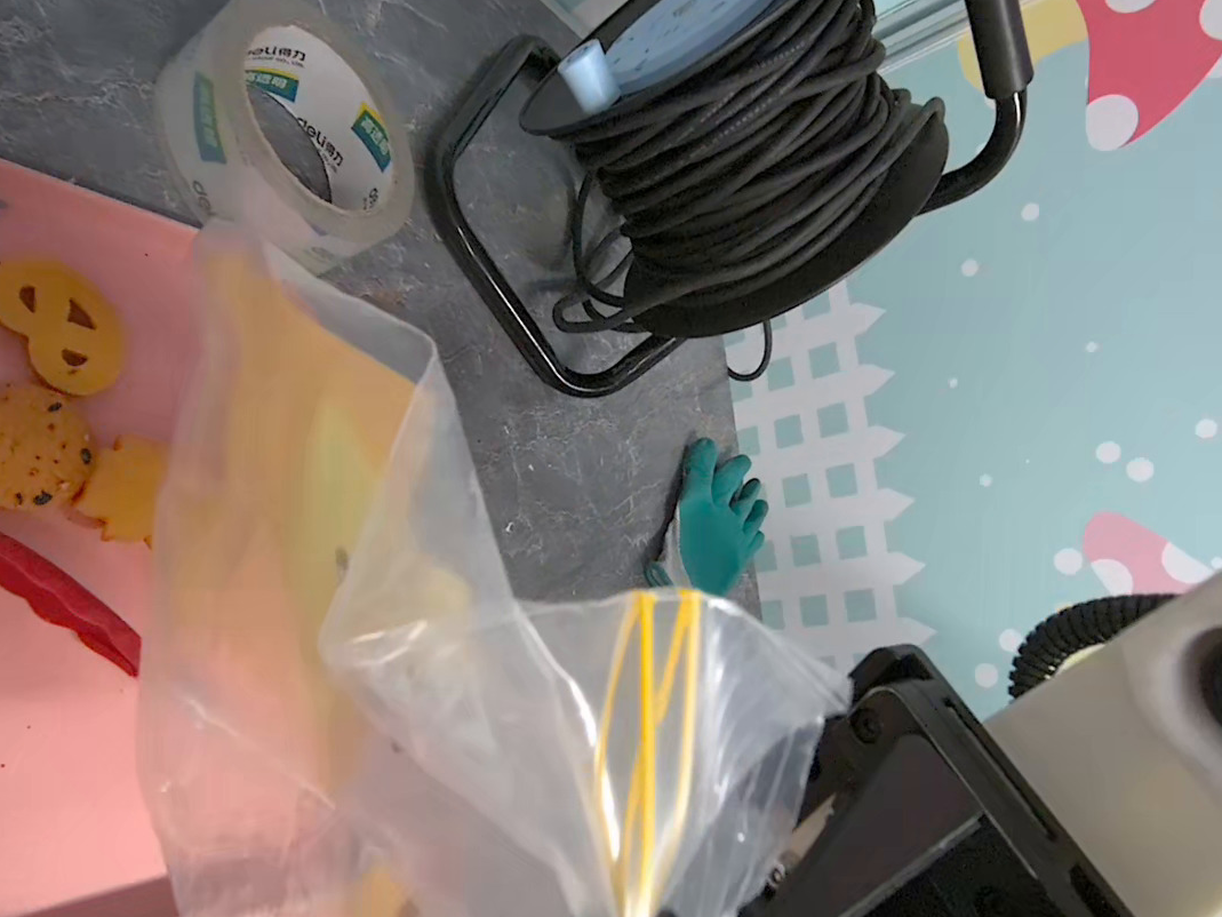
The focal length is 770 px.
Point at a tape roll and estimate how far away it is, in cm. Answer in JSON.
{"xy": [262, 32], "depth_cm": 32.5}
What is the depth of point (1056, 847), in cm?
14.5
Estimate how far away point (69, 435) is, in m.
0.27
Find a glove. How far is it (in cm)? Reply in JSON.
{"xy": [712, 541], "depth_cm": 67.6}
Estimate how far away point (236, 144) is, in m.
0.31
